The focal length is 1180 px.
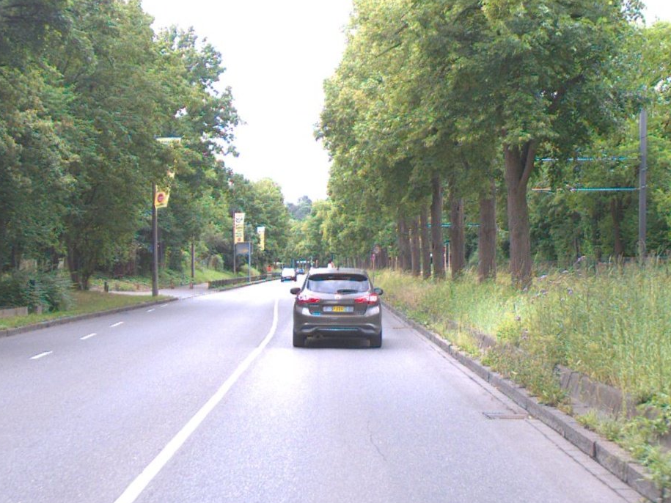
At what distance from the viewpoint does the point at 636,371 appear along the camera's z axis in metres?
10.9

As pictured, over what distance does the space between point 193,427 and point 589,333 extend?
504 centimetres

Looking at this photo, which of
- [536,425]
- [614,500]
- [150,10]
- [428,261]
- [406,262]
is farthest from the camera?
[406,262]

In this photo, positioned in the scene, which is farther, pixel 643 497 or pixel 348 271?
pixel 348 271

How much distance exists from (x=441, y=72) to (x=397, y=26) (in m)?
2.67

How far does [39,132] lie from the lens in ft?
109

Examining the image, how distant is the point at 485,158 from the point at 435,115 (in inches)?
221

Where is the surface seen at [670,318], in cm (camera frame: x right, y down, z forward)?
(317, 61, 1110)

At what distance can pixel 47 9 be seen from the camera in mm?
23178

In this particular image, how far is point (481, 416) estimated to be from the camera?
12.5m

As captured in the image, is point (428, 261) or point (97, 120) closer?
point (97, 120)

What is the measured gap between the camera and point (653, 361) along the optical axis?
10419 mm

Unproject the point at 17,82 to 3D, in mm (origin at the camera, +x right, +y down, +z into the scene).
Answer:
(-7401, -3747, 27837)

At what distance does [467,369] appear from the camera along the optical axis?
61.0 feet

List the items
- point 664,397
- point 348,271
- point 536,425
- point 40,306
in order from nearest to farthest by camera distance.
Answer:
point 664,397 < point 536,425 < point 348,271 < point 40,306

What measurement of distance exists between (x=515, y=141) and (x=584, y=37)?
2.95m

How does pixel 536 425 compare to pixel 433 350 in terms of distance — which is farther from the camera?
pixel 433 350

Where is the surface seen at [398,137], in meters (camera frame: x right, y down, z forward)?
(1.84, -3.16, 34.41)

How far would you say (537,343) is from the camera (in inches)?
623

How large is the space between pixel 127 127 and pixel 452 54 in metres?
20.6

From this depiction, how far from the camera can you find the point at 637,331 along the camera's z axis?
37.5ft

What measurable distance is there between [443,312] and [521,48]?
22.1 ft

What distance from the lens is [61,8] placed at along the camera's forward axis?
2257 centimetres
